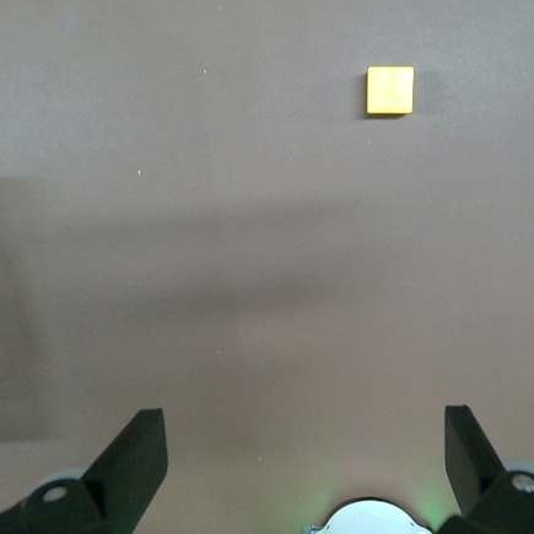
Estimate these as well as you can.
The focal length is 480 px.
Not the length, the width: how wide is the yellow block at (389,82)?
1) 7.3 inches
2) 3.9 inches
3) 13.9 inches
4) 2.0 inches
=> 4)
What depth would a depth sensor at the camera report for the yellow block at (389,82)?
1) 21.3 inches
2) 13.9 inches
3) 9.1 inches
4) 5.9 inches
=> 1)
